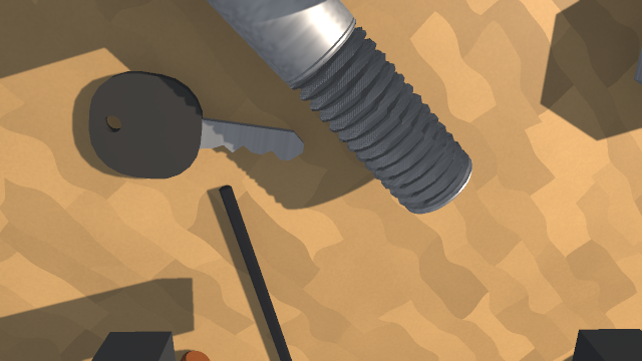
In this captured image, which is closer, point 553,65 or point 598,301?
point 553,65

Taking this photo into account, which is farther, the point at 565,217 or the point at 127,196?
the point at 565,217

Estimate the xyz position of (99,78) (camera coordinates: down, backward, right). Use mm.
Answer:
(-23, -108, -51)

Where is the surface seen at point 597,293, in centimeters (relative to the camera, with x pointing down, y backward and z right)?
(3.7, -15.6, 9.1)

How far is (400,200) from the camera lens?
11.4 cm

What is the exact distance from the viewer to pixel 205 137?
0.114 m

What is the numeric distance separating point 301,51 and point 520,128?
0.235 feet

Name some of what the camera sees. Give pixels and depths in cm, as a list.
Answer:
- key (169,127): 11.1 cm
- bolt (355,95): 9.3 cm

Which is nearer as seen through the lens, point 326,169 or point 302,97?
point 302,97

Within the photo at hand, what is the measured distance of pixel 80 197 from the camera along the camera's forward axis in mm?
118

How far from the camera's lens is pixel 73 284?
4.98 inches

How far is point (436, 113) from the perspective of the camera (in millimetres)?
124

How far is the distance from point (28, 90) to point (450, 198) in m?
0.098

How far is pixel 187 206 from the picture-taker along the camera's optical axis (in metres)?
0.123

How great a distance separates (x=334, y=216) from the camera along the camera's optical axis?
0.428ft

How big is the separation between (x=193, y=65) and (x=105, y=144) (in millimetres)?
28

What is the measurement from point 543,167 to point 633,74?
0.034m

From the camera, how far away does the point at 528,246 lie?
0.144 metres
